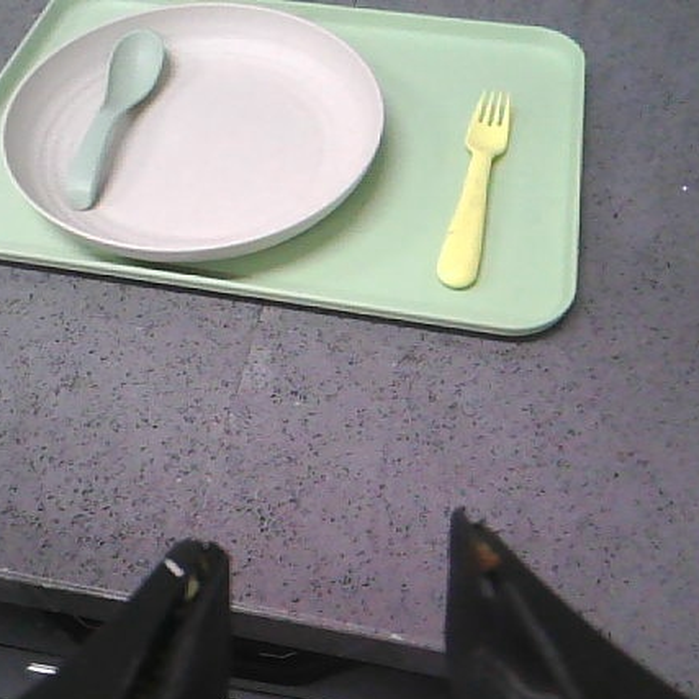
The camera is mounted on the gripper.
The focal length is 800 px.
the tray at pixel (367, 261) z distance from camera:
45 cm
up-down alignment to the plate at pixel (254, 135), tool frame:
up by 3 cm
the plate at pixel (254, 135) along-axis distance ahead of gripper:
43 cm
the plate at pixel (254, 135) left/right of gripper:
left
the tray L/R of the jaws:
right
